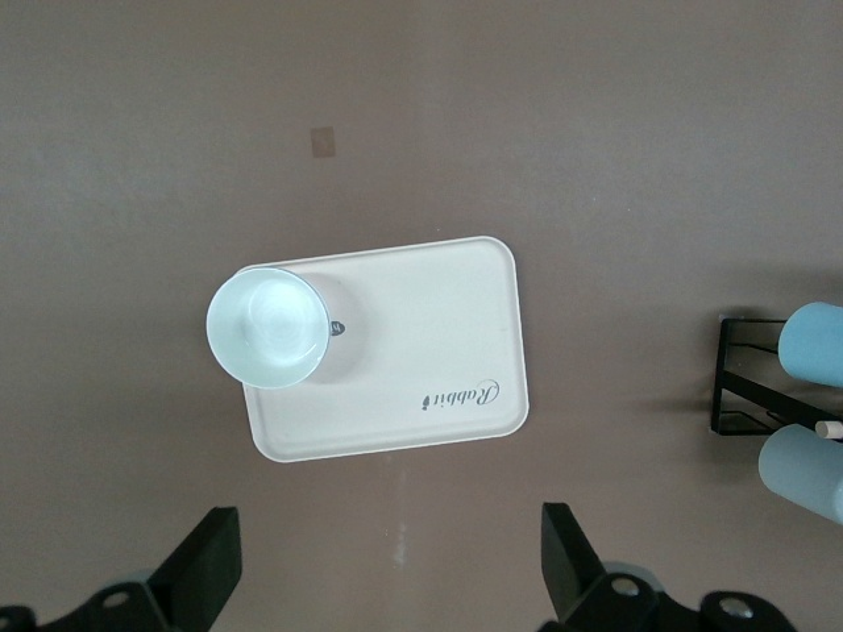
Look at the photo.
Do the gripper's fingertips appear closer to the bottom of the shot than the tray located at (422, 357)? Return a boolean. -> True.
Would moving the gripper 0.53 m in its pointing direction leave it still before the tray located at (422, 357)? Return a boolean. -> False
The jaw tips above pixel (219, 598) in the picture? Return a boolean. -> True.
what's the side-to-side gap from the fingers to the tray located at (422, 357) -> About 0.006 m to the right, I think.
